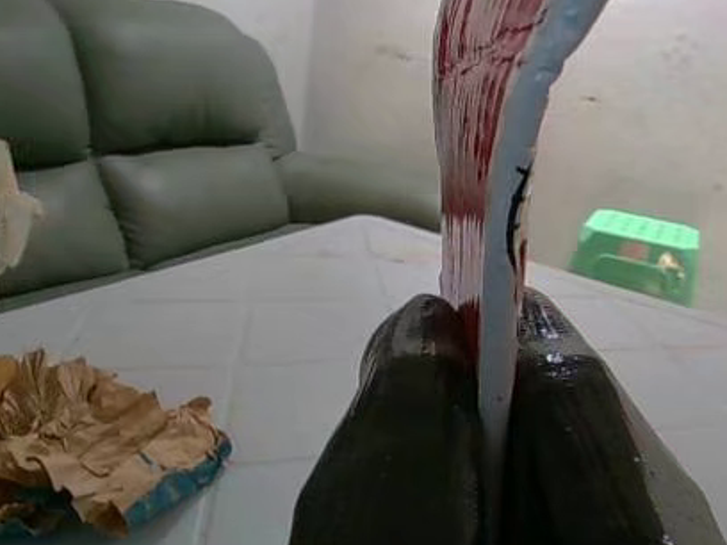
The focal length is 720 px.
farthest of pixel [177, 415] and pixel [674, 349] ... Pixel [674, 349]
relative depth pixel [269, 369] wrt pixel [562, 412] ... 41.8 centimetres
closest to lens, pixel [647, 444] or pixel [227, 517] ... Pixel [647, 444]
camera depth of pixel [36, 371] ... 38.3 centimetres
